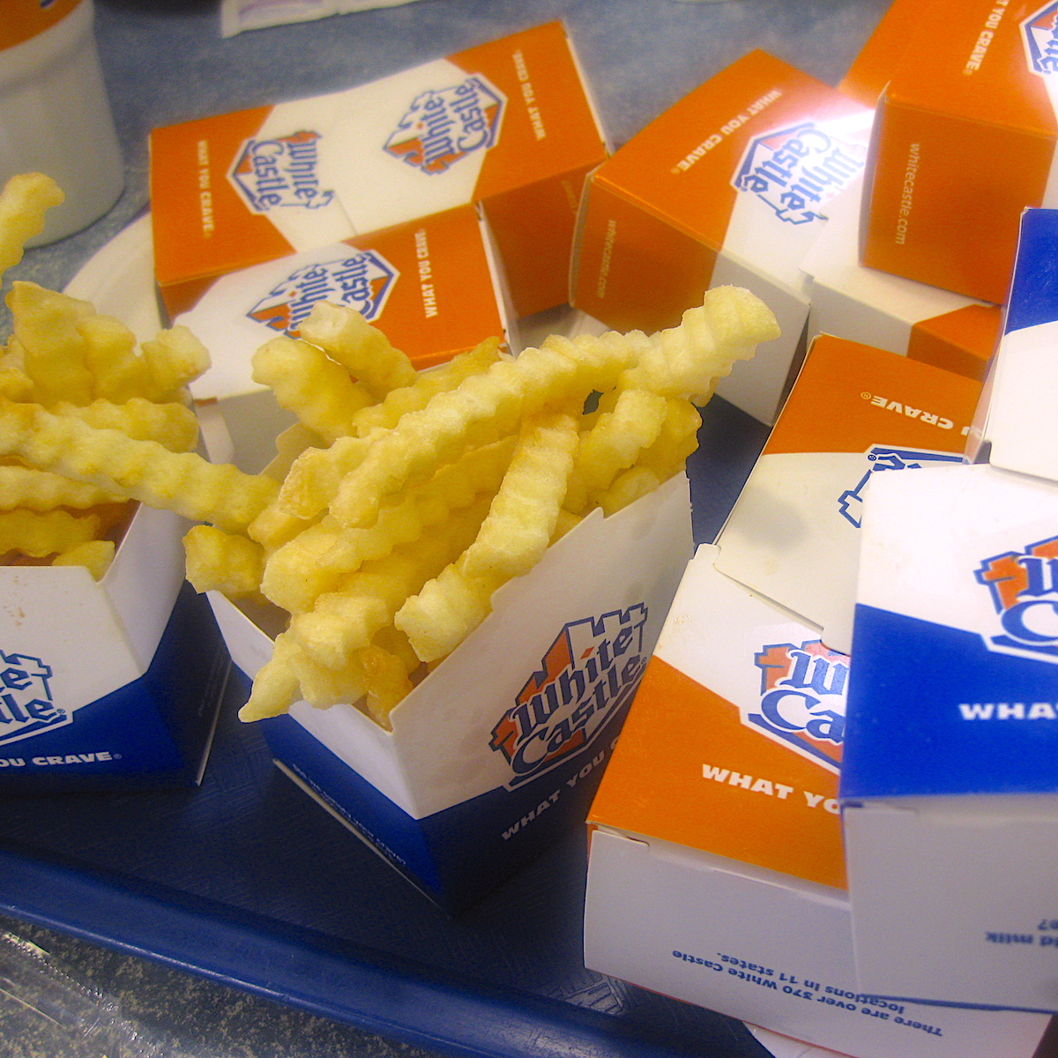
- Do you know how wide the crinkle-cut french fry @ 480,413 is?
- ~0.012 meters
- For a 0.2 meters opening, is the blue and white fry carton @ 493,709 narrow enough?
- yes
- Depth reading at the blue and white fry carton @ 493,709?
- ~0.310 meters
